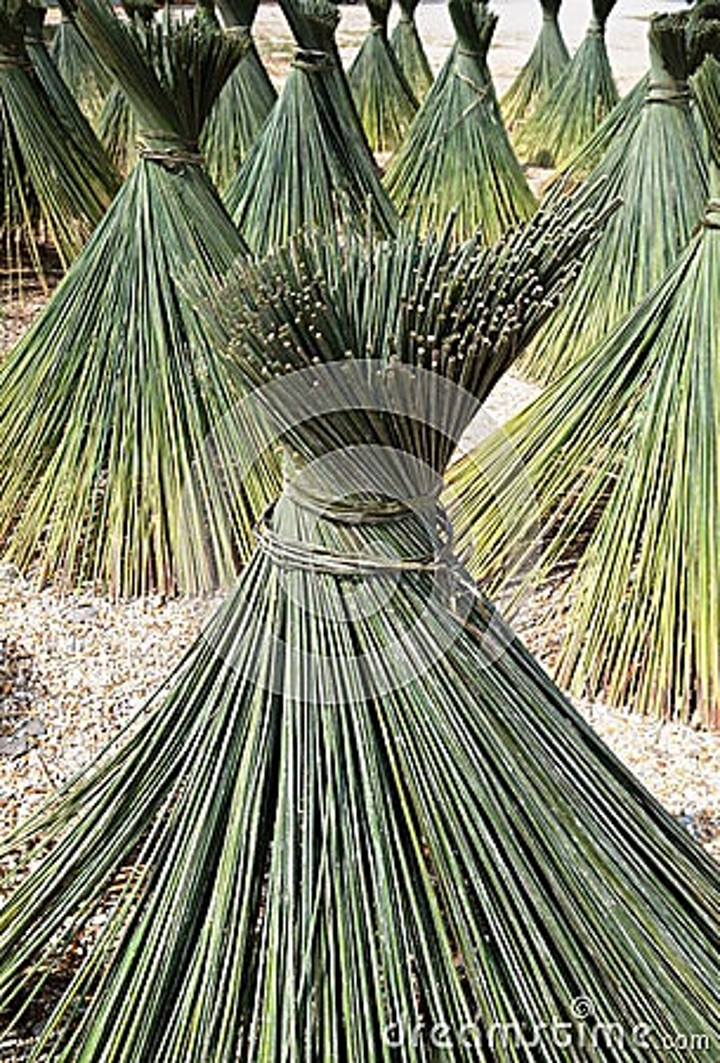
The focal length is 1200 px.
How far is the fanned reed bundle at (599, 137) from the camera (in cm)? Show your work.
Endpoints: (648, 76), (544, 194)
Physical size: about 38.1 cm
Size in the image = sqrt((648 - 544)^2 + (194 - 76)^2) = 157 px
Depth = focal length * physical size / size in the image = 1200 * 38.1 / 157 = 291.2 cm
